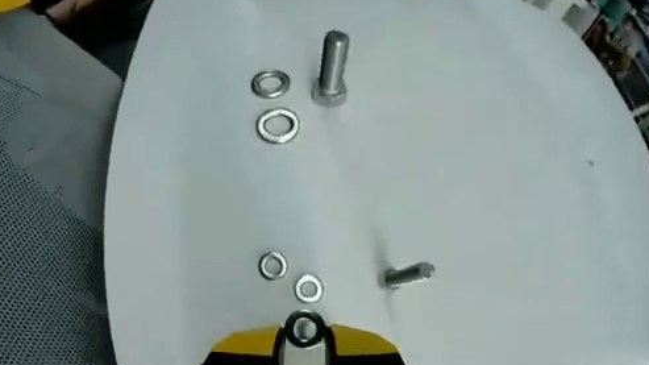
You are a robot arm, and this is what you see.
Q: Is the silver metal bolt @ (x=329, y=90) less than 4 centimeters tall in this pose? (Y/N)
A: N
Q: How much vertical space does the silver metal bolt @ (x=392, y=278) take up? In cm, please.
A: 6.3
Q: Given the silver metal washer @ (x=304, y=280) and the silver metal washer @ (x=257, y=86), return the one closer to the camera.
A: silver metal washer @ (x=304, y=280)
